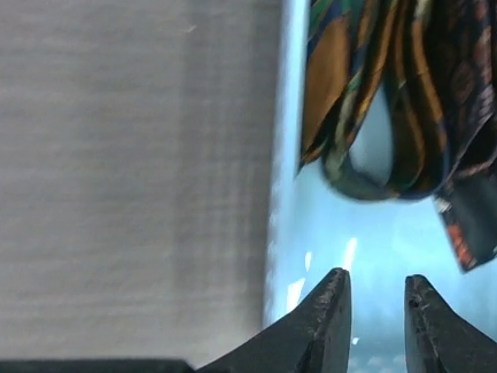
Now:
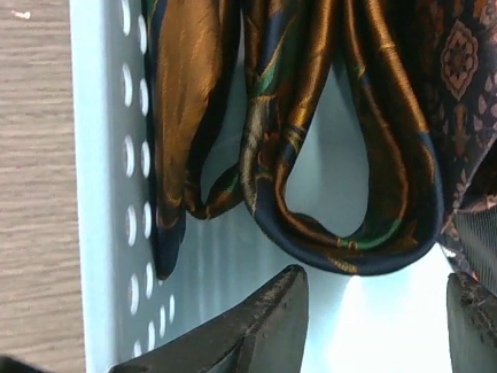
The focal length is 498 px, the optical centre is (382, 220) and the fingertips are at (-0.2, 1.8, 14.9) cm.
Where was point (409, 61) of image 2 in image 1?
[435, 81]
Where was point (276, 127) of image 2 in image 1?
[352, 112]
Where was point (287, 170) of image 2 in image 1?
[353, 138]
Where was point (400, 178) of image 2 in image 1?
[418, 149]
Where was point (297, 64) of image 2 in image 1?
[365, 77]
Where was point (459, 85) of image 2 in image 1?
[461, 97]
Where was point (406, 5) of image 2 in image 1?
[430, 48]
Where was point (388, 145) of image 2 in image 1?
[412, 129]
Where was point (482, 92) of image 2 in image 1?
[474, 102]
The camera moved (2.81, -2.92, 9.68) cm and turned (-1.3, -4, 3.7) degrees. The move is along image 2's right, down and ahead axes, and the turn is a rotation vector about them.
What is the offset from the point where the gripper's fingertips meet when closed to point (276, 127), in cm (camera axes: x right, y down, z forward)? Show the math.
In image 1: (352, 112)
Lens distortion: small
Without the rotation = (352, 112) rotated by (1.3, 4, -3.7) degrees = (379, 101)
Parallax in x = 379 − 276 = 103 px
Pixels from centre = 379 − 382 = -3 px
Depth = (focal length × move right − pixels from centre × move ahead) ÷ parallax = (498 × 2.81 − (-3) × 9.68) ÷ 103 = (1399.38 − (-29.04)) ÷ 103 = 1428.42 ÷ 103 = 13.9 cm
Right of the camera = (x − centre x) × depth ÷ focal length = (276 − 382) × 13.9 ÷ 498 = -3.0 cm
Down from the camera = (y − centre y) × depth ÷ focal length = (127 − 220) × 13.9 ÷ 498 = -2.6 cm
Offset = (right, down, depth) − fingertips = (-3.0, -2.6, 13.9) − (-0.2, 1.8, 14.9) = (-2.8, -4.4, -1.0) cm
Between the fingers? no
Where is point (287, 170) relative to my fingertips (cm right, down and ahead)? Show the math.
In image 1: (353, 138)
Lens distortion: small
Without the rotation = (353, 138) rotated by (1.3, 4, -3.7) degrees = (382, 127)
Parallax in x = 382 − 287 = 95 px
Pixels from centre = 382 − 382 = 0 px
Depth = (focal length × move right − pixels from centre × move ahead) ÷ parallax = (498 × 2.81 − 0 × 9.68) ÷ 95 = (1399.38 − 0) ÷ 95 = 1399.38 ÷ 95 = 14.7 cm
Right of the camera = (x − centre x) × depth ÷ focal length = (287 − 382) × 14.7 ÷ 498 = -2.8 cm
Down from the camera = (y − centre y) × depth ÷ focal length = (170 − 220) × 14.7 ÷ 498 = -1.5 cm
Offset = (right, down, depth) − fingertips = (-2.8, -1.5, 14.7) − (-0.2, 1.8, 14.9) = (-2.6, -3.3, -0.2) cm
Between the fingers? no
